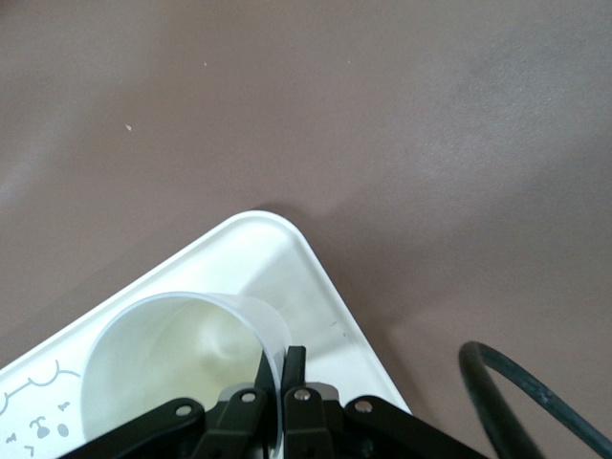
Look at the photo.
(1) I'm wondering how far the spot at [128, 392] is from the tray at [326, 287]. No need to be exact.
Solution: approximately 111 mm
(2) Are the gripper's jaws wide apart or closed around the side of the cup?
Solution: The jaws are closed around the side of the cup.
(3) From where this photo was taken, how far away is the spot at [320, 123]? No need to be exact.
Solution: approximately 216 mm
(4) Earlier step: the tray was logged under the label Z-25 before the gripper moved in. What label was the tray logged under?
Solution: Z-25
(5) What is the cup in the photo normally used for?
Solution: Holding drinks
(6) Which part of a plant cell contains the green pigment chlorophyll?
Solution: The chloroplasts
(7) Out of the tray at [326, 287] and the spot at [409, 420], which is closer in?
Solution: the spot at [409, 420]
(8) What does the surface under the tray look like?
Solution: It is a plain, smooth, brownish surface with a few tiny specks on it.
